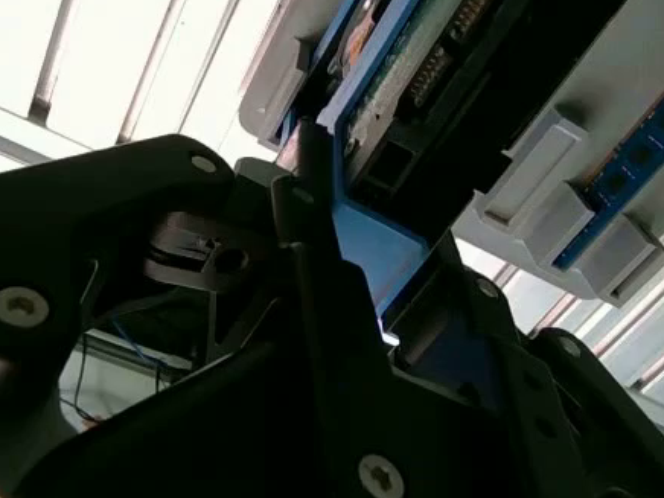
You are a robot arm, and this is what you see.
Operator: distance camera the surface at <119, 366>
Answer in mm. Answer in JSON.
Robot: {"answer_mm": 1286}
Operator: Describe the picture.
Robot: A black robotic gripper is seen up close near a blue part and grey holders containing electronic parts, with a bright, ridged surface behind them.
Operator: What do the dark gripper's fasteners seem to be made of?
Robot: They seem to be made of silvery metal.
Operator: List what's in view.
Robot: A black gripper with screws, a blue part, a grey holder with slots, a blue circuit board, some thin cables and a pale ridged surface.
